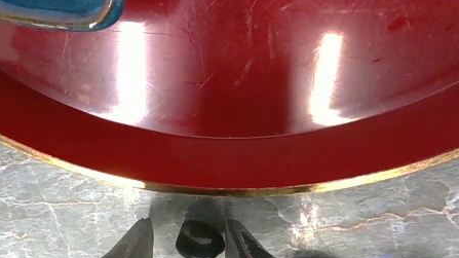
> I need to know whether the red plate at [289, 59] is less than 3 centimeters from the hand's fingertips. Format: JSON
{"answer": false}
